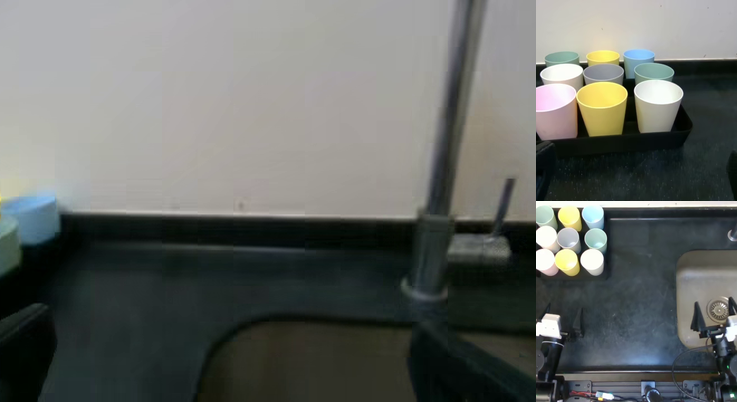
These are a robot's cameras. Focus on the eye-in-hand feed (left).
the tall pipe at 446,145 L/R of the jaws: right
fingers to the tall pipe at 446,145 forward along the gripper's axis (centimetres): 28
